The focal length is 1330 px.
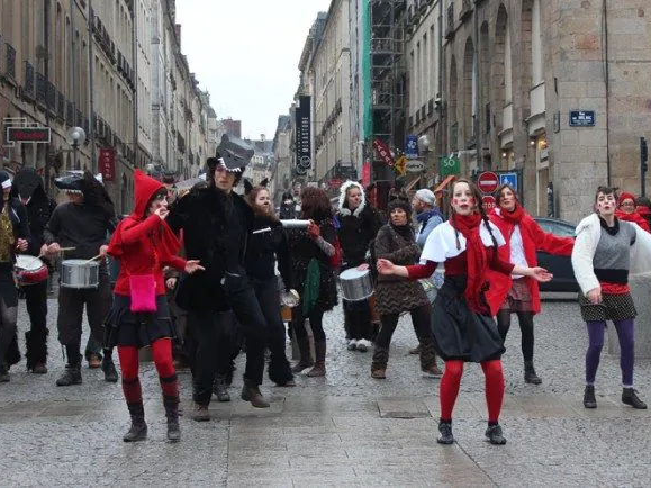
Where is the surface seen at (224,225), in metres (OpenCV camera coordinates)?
(-0.72, -0.13, 9.53)

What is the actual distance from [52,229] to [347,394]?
10.2 feet

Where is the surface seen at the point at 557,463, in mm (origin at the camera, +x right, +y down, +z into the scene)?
(1341, 1273, 7712)

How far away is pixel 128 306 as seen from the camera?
879 cm

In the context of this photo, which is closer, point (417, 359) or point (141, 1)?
point (417, 359)

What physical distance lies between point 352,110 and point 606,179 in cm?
4794

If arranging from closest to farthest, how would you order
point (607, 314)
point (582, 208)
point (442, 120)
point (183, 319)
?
point (607, 314), point (183, 319), point (582, 208), point (442, 120)

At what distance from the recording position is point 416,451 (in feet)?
26.8

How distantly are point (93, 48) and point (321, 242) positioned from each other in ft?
124

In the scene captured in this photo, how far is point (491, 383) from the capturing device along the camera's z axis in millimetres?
8405

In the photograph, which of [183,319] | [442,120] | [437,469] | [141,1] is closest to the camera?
[437,469]

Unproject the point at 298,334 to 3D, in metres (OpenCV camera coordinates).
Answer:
(-0.25, 0.84, 12.31)

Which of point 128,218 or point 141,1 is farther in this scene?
point 141,1

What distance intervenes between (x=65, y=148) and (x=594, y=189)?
56.5ft

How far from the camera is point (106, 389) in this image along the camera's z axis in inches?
441

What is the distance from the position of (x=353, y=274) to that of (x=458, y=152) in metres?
31.3

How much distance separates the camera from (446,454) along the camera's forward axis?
8052mm

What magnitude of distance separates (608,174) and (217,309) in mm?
21536

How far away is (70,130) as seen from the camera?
39890 millimetres

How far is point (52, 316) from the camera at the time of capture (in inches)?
767

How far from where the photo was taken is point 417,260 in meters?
12.3

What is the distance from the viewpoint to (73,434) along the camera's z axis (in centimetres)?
890
